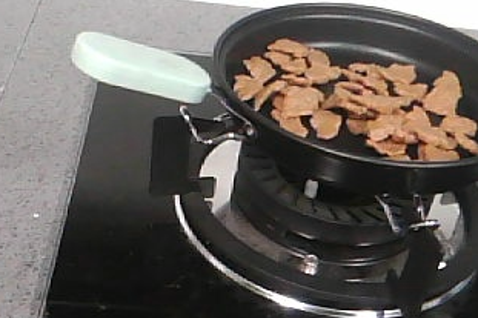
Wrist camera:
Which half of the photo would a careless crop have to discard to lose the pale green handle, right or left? left
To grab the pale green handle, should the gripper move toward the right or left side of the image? left
